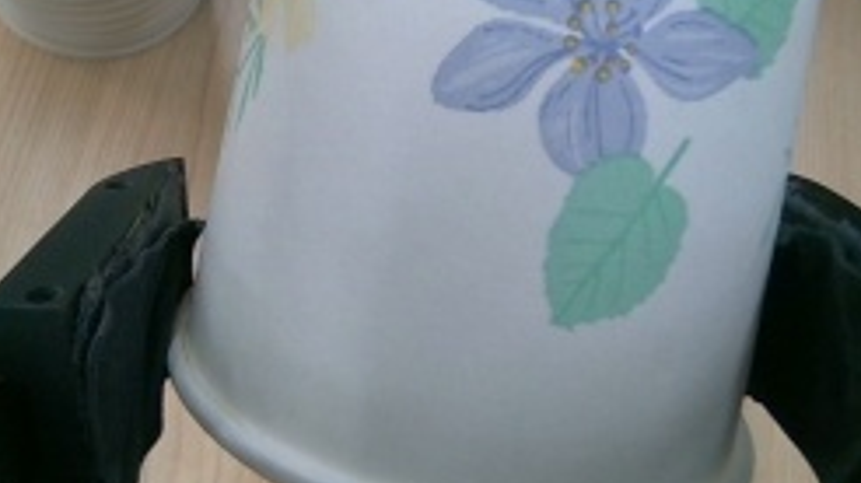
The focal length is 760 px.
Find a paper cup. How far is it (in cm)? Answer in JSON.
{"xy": [470, 313], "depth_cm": 6.8}
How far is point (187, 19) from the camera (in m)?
0.25
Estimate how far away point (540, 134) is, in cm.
6.5
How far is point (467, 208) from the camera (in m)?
0.07
